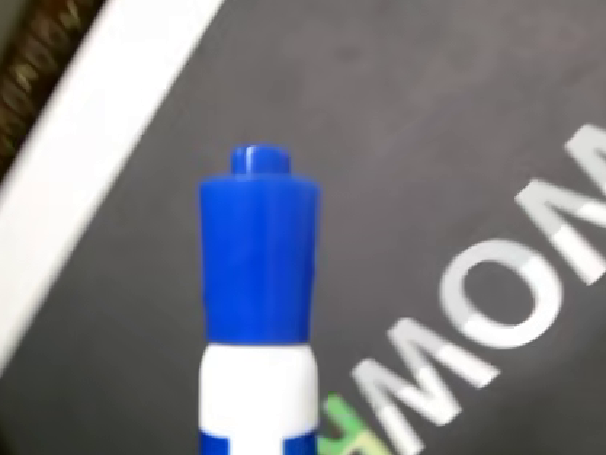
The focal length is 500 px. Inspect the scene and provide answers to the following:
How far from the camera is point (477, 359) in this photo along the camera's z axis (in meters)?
0.189

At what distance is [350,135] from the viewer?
226mm

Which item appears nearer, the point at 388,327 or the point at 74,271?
the point at 388,327

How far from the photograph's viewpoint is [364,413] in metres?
0.204

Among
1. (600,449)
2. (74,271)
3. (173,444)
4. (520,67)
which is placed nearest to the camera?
(600,449)

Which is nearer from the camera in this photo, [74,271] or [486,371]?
[486,371]

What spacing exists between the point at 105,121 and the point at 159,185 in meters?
0.059

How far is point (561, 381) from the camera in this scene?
177mm

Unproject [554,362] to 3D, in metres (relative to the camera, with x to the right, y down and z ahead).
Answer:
(0.088, 0.047, 0.179)

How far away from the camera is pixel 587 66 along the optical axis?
19.1 cm

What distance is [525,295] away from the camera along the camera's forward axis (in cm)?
18.7

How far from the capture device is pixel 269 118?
0.245 metres

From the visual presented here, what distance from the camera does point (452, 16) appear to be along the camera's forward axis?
21.4 centimetres

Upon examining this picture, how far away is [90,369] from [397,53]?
0.229 metres

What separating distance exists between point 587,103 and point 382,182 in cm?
7.7

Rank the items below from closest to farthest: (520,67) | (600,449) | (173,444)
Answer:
(600,449) < (520,67) < (173,444)

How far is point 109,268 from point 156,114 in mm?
89

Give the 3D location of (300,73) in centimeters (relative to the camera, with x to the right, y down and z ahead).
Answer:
(-0.2, -7.2, 24.1)

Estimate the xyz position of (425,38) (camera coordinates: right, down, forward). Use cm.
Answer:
(5.0, -7.8, 21.8)

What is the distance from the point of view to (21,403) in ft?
0.982

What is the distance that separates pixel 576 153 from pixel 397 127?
6.7cm

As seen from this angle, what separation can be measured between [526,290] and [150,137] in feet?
0.654

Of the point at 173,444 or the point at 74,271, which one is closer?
the point at 173,444
